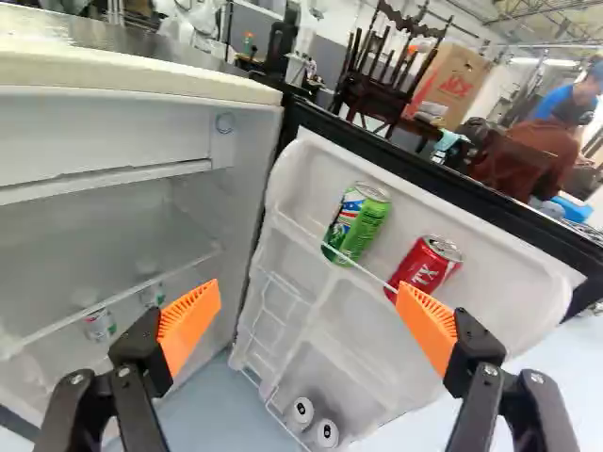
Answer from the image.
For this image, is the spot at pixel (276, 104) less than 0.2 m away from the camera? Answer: No
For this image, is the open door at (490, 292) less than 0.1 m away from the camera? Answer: No
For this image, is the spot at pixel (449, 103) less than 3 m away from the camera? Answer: Yes
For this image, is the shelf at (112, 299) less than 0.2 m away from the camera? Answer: No
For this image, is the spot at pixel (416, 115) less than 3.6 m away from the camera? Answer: Yes
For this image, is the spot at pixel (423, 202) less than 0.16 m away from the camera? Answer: No
